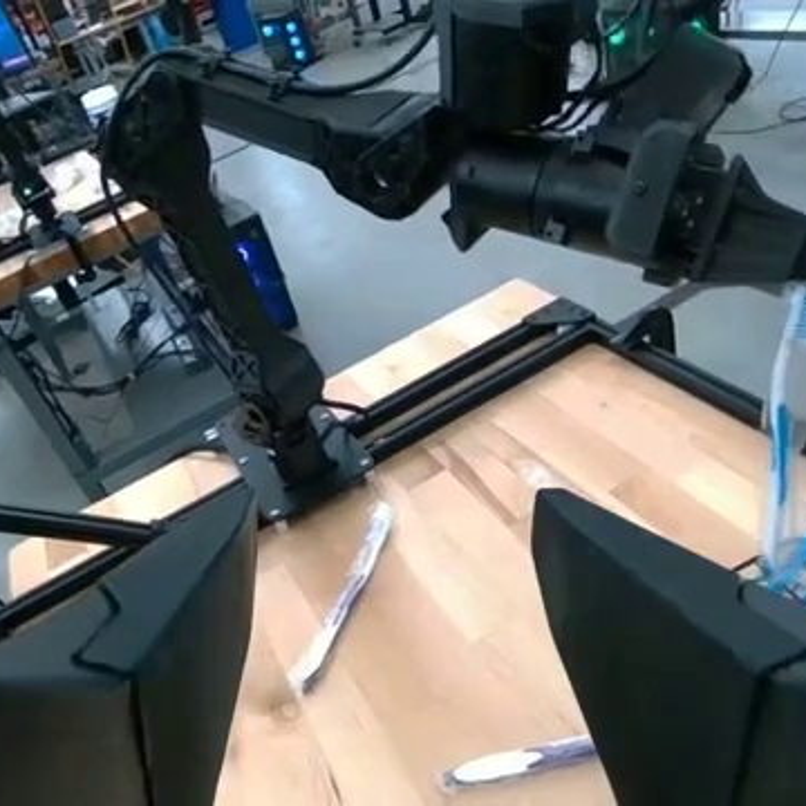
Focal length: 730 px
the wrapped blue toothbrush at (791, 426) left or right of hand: right
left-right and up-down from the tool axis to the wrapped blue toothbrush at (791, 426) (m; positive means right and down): (0.21, 0.08)
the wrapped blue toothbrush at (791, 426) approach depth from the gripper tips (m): 0.23
